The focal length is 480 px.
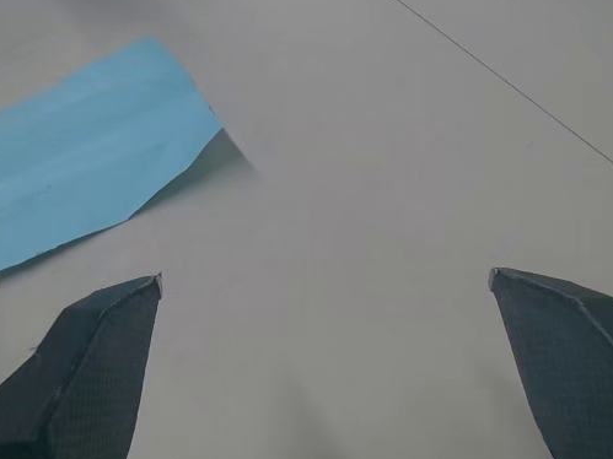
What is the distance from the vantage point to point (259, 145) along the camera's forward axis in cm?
24.2

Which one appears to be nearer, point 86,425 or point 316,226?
point 86,425

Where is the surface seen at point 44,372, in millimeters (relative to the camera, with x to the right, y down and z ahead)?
(-34, 19, 61)

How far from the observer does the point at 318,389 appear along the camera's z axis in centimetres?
17.1

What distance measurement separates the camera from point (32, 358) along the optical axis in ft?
0.21

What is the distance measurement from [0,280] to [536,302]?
22.1cm

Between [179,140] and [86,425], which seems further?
[179,140]

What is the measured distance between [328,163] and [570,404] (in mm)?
171

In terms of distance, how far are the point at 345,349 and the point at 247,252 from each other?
0.06m

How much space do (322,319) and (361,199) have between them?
6.1cm

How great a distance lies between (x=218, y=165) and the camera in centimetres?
23.7

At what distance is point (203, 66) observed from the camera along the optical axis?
0.907 feet

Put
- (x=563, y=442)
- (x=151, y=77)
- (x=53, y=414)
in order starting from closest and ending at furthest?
(x=53, y=414) < (x=563, y=442) < (x=151, y=77)

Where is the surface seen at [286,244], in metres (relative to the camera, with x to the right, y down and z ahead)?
(-0.009, 0.007, 0.210)

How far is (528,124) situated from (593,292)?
0.585 ft

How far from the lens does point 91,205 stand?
22.6cm

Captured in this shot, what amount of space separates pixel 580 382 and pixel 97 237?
0.665 feet

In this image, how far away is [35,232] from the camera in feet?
0.72

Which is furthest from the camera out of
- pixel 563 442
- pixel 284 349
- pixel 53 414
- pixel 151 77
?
pixel 151 77

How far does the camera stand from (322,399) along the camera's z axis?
169mm

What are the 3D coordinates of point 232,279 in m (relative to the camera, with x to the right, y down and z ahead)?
(-0.031, 0.021, 0.203)

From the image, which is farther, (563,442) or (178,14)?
(178,14)

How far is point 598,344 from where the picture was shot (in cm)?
7.0
